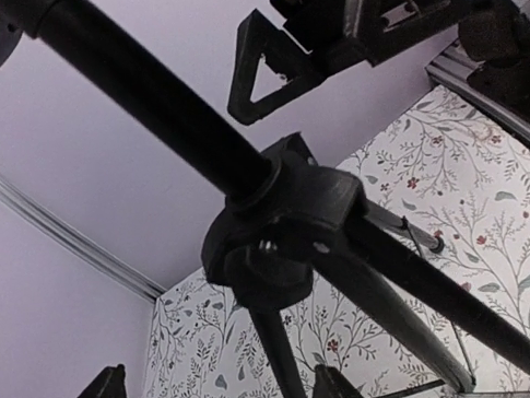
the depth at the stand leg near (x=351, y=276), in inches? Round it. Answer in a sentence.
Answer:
From the viewpoint of this photo, the stand leg near (x=351, y=276) is 6 inches away.
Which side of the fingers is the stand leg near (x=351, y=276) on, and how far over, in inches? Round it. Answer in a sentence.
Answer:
Centering the tool tip on the stand leg near (x=351, y=276) calls for a sideways translation of 2 inches to the right.
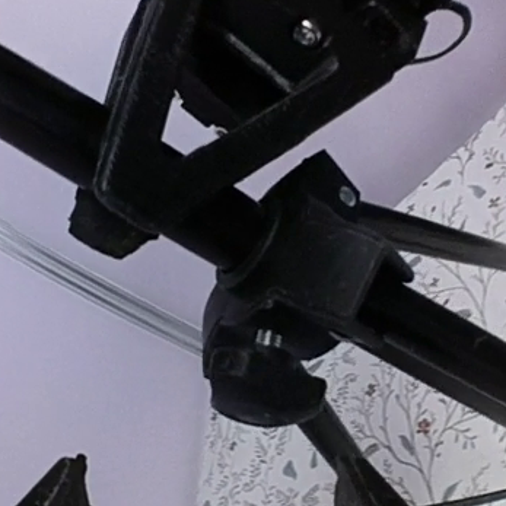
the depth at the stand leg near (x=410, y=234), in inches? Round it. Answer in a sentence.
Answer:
From the viewpoint of this photo, the stand leg near (x=410, y=234) is 6 inches away.
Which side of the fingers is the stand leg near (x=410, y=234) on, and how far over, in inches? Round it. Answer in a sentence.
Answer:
Centering the tool tip on the stand leg near (x=410, y=234) calls for a sideways translation of 3 inches to the right.
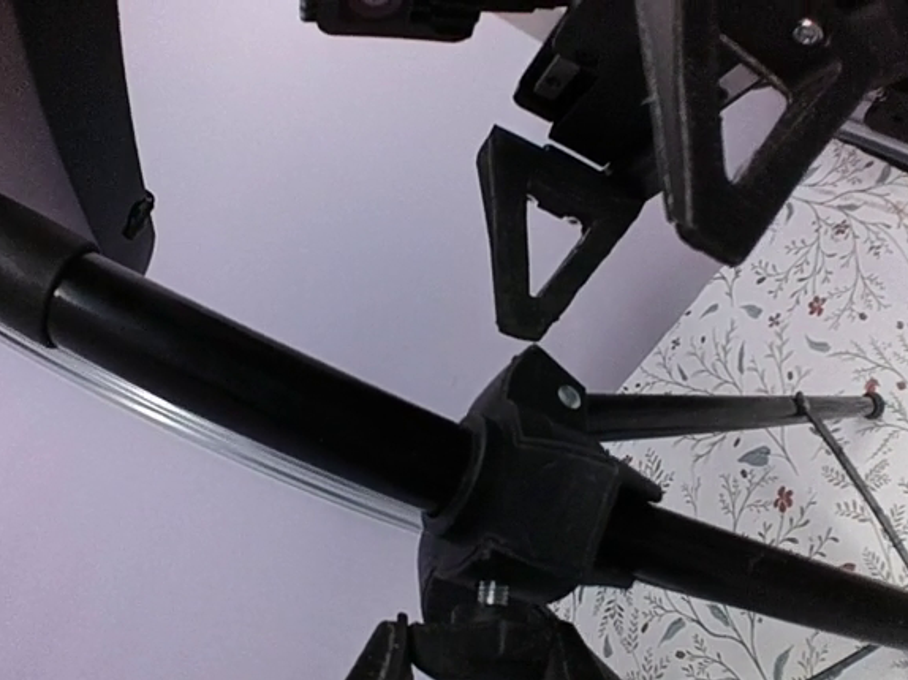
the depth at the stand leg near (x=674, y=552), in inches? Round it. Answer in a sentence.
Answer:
From the viewpoint of this photo, the stand leg near (x=674, y=552) is 3 inches away.
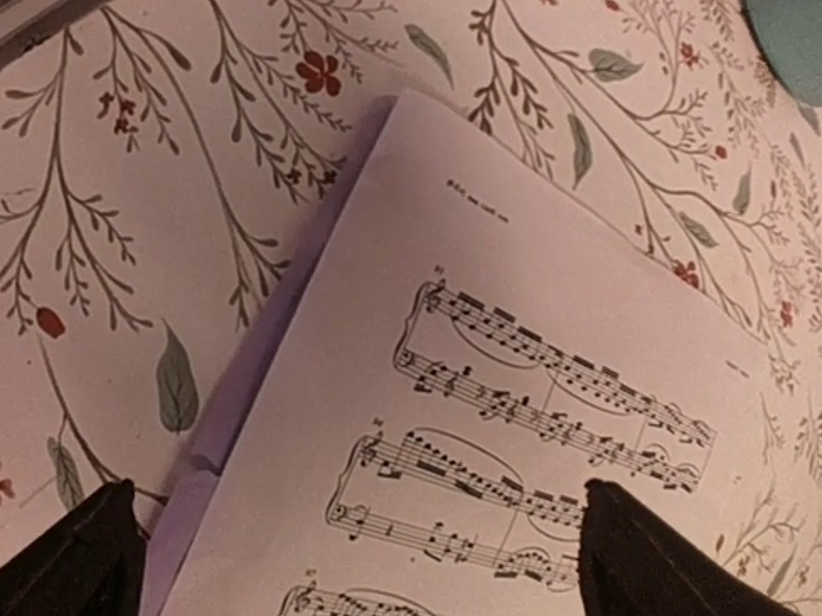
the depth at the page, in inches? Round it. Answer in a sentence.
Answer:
From the viewpoint of this photo, the page is 7 inches away.
